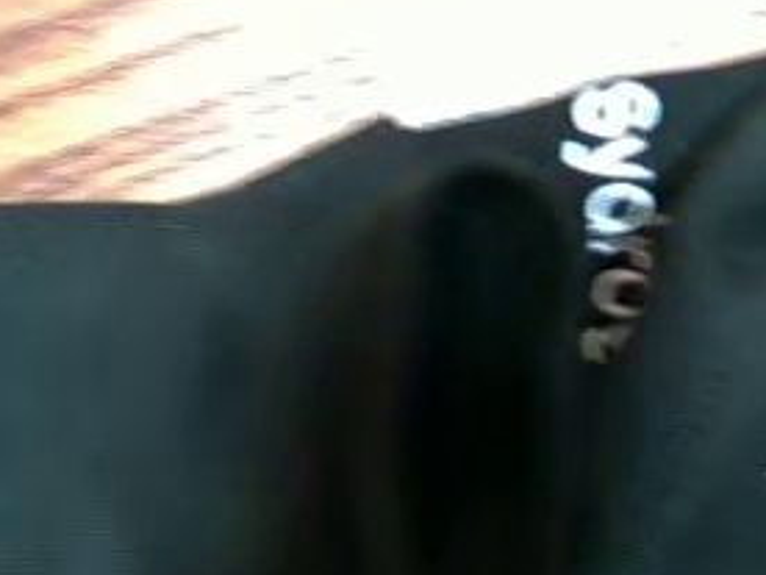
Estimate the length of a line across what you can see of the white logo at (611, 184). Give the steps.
True size ≈ 4.4 cm
Opposite edges: (609, 84), (616, 354)
Apparent size = sqrt((616 - 609)^2 + (354 - 84)^2) = 270 px
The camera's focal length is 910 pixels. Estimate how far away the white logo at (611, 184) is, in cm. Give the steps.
Depth = focal length * true size / apparent size = 910 * 4.4 / 270 = 14.8 cm
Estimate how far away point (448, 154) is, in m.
0.145
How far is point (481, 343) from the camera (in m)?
0.142
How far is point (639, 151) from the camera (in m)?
0.142
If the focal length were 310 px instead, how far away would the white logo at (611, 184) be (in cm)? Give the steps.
Depth = focal length * true size / apparent size = 310 * 4.4 / 270 = 5.1 cm
